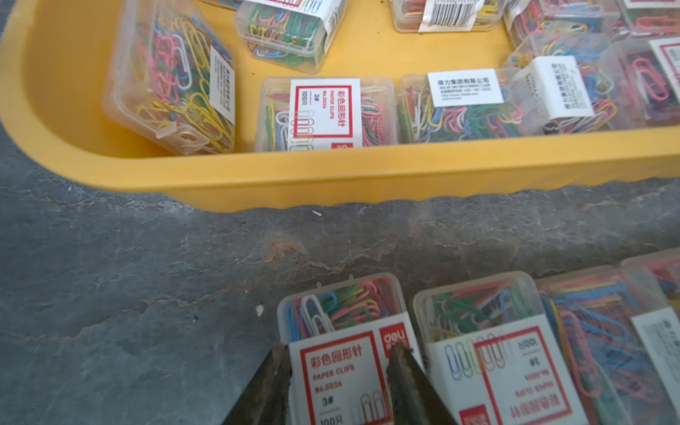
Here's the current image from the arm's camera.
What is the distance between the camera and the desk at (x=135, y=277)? 131 mm
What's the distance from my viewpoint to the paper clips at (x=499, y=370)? 100 mm
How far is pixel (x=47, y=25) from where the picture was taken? 87 mm
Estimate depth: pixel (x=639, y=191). 150 mm
